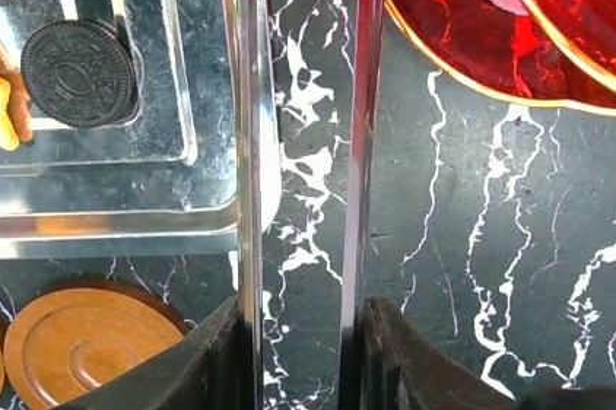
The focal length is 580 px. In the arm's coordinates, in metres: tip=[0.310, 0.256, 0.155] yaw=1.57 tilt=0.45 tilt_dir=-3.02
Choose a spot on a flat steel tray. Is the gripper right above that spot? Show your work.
Flat steel tray: at (59, 235)
Going straight down, the gripper lands at: (329, 154)
Offset right in the picture ~ -0.135 m
Offset up in the picture ~ -0.041 m
Picture right, in the arm's axes = (cos(yaw), sin(yaw)) = (cos(1.57), sin(1.57)) = (0.001, 1.000)
Picture up, in the arm's axes = (-sin(yaw), cos(yaw)) = (-1.000, 0.001)
Move = offset right * picture right + offset up * picture up = -0.135 * (0.001, 1.000) + (-0.041) * (-1.000, 0.001) = (0.041, -0.135) m
Target = tip + move = (0.310, 0.256) + (0.041, -0.135) = (0.351, 0.121) m
Length of the move = sqrt(0.041**2 + (-0.135)**2) = 0.141 m
Lined up (within 0.02 m)? 0.141 >= 0.02, so no
